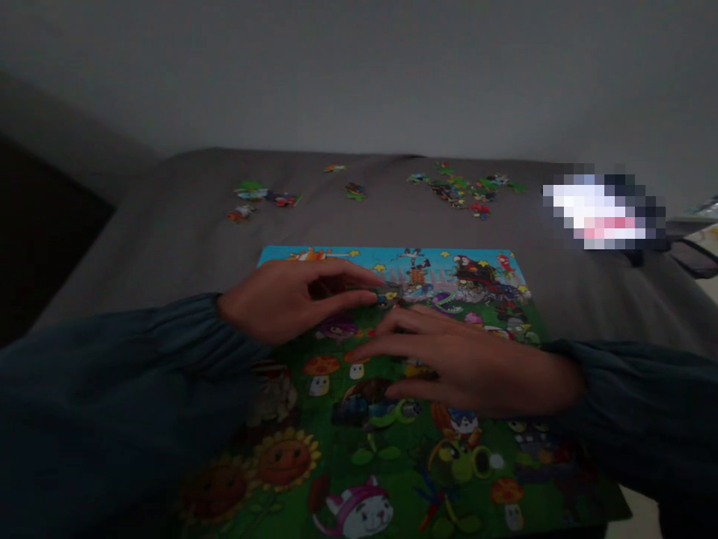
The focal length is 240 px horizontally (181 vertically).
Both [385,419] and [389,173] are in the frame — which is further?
[389,173]

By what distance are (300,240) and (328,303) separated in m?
0.138

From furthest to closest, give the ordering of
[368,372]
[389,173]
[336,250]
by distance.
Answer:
[389,173] > [336,250] > [368,372]

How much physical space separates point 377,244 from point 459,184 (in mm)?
203

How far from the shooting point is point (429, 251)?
0.283 metres

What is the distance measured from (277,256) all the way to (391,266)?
0.127 meters

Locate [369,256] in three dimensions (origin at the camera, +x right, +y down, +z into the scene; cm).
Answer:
(1.3, -2.1, 28.3)

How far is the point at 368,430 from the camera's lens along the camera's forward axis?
181 millimetres

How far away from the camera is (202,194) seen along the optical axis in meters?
0.344

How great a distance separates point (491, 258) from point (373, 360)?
0.205 m

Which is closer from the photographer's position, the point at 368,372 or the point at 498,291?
the point at 368,372

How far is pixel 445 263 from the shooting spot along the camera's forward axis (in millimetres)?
272

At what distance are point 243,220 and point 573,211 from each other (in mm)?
436

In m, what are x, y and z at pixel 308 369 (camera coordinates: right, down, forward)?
(-0.041, 0.111, 0.211)

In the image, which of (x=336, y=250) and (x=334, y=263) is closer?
(x=334, y=263)

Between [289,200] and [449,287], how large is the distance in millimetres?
249

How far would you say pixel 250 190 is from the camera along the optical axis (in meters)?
0.342

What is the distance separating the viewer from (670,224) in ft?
2.228

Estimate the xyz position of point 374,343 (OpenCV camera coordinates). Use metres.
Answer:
(0.012, 0.071, 0.173)

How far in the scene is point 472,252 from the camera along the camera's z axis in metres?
0.280

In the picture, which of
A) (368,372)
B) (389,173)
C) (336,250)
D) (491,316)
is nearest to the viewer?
(368,372)

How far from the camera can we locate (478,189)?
350 mm

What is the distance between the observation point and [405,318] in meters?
0.179
